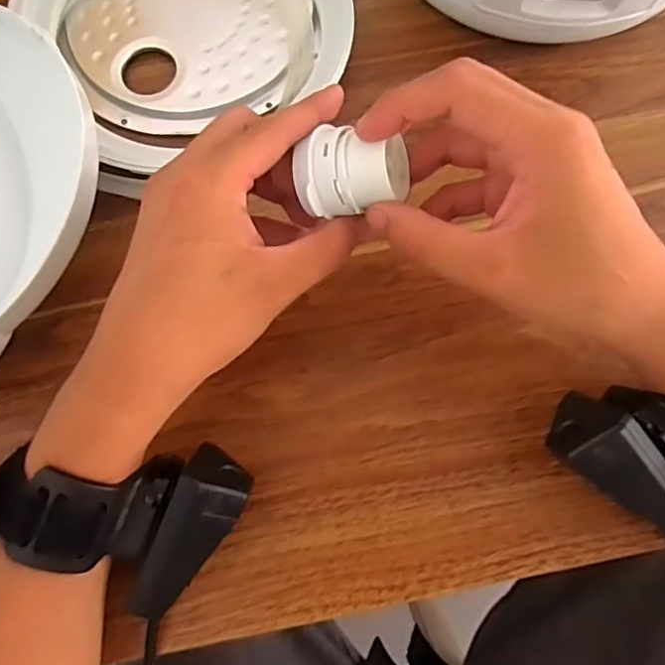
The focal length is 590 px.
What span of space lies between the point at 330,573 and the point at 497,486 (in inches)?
3.57

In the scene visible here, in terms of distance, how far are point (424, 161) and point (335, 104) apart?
0.05m

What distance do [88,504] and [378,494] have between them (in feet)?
0.45

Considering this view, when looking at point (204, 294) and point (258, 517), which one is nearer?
point (204, 294)

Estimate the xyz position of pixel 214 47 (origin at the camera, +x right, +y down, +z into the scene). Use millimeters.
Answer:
(-73, -177, 348)

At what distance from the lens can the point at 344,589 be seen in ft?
0.95

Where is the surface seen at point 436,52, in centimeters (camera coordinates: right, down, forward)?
(6.4, -17.4, 35.4)

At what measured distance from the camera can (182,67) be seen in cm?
34.4

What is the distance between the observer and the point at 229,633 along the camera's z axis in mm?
286

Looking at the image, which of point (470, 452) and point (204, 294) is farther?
point (470, 452)

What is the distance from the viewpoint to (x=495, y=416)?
309 mm

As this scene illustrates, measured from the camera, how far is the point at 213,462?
25.5 cm

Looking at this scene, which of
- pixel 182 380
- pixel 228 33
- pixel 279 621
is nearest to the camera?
pixel 182 380

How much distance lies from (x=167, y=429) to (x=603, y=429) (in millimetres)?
199

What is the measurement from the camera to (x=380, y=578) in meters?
0.29

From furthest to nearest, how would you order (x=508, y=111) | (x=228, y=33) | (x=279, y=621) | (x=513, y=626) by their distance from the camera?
(x=513, y=626) → (x=228, y=33) → (x=279, y=621) → (x=508, y=111)

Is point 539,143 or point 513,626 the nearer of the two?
point 539,143

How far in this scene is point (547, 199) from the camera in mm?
211

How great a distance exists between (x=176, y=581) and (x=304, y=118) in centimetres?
20.2

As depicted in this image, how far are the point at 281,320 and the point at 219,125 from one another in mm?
109

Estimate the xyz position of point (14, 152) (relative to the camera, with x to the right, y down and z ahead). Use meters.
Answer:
(-0.174, -0.099, 0.307)

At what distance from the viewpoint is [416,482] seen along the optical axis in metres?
0.30

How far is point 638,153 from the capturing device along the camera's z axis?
1.105 feet
